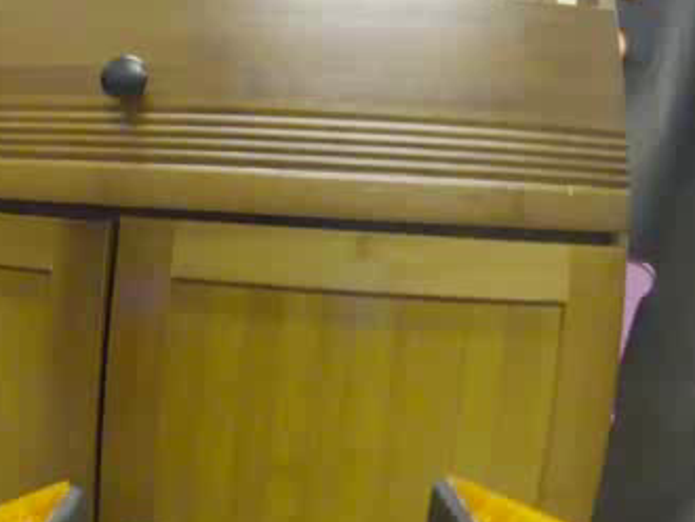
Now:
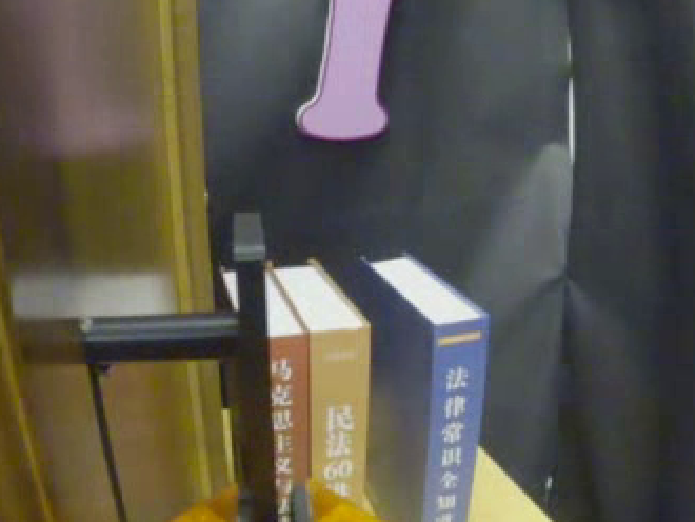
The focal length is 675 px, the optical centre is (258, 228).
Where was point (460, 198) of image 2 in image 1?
[659, 488]
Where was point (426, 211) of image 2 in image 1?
[628, 495]
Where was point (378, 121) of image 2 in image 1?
hidden
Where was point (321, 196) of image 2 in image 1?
hidden
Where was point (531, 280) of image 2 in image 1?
out of view
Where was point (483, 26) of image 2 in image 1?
out of view
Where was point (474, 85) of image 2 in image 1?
out of view
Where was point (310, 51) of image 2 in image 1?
hidden
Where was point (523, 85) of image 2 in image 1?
out of view
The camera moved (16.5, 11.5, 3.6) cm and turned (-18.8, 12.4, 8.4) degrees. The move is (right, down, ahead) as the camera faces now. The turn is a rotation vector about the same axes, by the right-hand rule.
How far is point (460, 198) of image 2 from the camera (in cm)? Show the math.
Match in image 1: (659, 488)
Lens distortion: too large to triangulate
Depth by eye ≈ 111.8 cm
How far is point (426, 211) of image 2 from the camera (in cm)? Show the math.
Match in image 1: (628, 495)
Lens distortion: too large to triangulate
Depth by eye ≈ 112.0 cm
